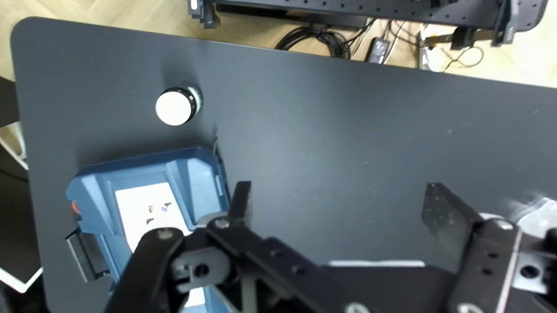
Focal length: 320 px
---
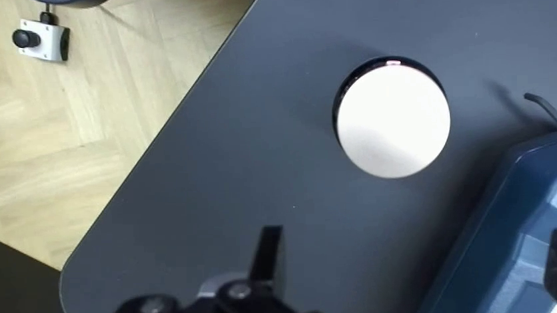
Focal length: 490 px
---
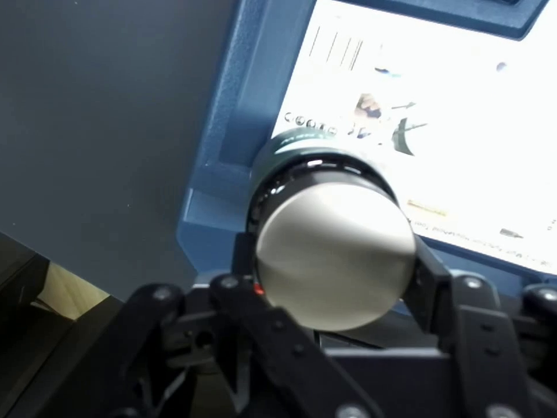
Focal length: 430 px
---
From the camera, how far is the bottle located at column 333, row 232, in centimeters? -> 14.1 cm or so.
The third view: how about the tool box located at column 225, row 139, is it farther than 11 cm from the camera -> yes
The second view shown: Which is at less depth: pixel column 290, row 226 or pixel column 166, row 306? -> That would be pixel column 166, row 306.
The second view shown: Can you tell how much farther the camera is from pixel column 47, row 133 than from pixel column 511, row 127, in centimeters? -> 88.3 cm more distance.
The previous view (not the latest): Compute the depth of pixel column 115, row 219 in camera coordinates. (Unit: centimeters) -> 39.8 cm, roughly.
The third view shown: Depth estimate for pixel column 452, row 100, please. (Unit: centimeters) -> I'd estimate 24.1 cm.
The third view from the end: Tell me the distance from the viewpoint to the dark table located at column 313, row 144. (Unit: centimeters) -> Approximately 67.8 cm.
